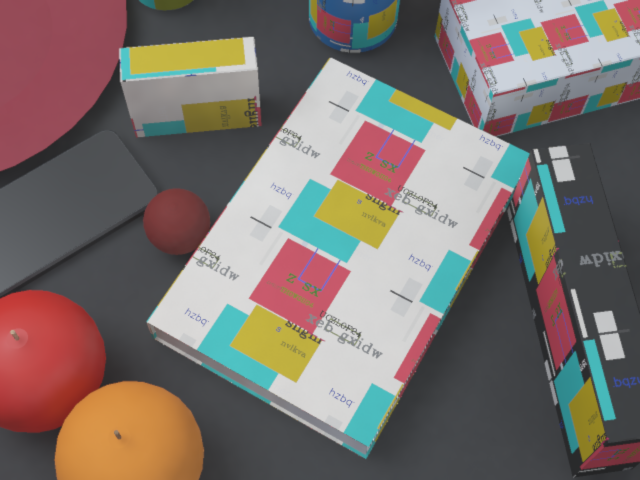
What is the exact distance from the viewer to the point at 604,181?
0.712 metres

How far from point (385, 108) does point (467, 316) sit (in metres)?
0.150

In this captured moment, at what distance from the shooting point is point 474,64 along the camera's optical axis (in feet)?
2.271

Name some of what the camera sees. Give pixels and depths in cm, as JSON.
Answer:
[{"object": "book", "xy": [341, 254], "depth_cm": 65.3}]

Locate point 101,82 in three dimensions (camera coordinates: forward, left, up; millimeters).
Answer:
(723, 152, 109)

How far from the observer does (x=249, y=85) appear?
2.233ft

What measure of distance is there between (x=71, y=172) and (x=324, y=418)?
9.63 inches

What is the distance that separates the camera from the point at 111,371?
649 mm

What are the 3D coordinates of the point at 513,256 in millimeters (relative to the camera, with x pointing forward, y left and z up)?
(687, -128, -11)

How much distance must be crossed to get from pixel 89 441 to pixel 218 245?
15.6cm

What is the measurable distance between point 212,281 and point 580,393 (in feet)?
0.753

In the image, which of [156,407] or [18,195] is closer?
[156,407]

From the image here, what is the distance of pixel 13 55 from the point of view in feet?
2.447

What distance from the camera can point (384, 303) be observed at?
2.098ft

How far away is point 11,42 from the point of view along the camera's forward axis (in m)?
0.751

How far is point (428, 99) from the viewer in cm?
73.9

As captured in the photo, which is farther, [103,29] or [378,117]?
[103,29]

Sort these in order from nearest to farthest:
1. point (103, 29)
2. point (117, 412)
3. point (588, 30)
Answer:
point (117, 412), point (588, 30), point (103, 29)
